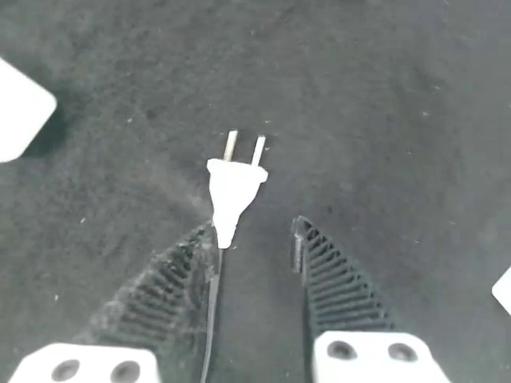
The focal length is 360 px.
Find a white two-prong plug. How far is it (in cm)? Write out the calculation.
Location: (235, 181)
Edge pixels: (210, 191), (258, 187)
Size in the image = sqrt((258 - 210)^2 + (191 - 187)^2) = 48 px
Actual size: about 2.2 cm
Distance = focal length * actual size / size in the image = 360 * 2.2 / 48 = 16.5 cm
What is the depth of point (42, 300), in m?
0.15
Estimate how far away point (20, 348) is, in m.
0.15
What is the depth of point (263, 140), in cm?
16.3
